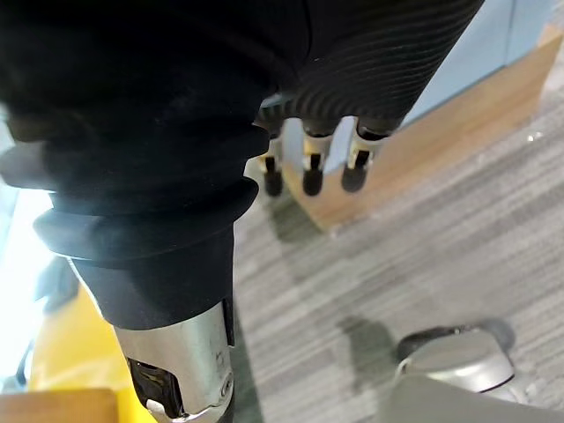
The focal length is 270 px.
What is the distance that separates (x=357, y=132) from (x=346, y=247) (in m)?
0.51

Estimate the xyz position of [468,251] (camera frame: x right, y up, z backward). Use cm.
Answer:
(36.7, -5.4, -50.8)

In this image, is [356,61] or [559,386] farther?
[559,386]

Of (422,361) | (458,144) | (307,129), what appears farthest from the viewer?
(458,144)

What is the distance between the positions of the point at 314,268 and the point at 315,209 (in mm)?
150

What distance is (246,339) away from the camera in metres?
0.64

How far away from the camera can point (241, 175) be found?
6.9 centimetres

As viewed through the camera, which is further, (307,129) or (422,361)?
(422,361)

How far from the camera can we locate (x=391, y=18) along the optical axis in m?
0.06

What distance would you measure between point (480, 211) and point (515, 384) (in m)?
0.39

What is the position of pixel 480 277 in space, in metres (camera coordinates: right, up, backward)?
(0.375, -0.098, -0.486)

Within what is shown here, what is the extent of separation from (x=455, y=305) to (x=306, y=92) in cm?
54.6

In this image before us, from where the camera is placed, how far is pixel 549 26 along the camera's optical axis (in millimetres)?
382

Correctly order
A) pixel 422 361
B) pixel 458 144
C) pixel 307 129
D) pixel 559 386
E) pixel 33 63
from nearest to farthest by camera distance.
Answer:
pixel 33 63, pixel 307 129, pixel 422 361, pixel 559 386, pixel 458 144

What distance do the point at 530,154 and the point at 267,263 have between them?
1.963ft

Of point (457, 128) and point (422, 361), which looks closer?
point (422, 361)

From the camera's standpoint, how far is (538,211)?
481mm

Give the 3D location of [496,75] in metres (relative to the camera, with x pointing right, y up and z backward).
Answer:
(0.355, 0.238, -0.423)

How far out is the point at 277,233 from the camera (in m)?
0.71

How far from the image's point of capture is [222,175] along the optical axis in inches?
2.37

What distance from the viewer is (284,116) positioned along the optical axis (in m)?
0.11

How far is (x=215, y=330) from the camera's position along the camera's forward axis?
0.250ft

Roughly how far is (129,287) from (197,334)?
0.076 ft
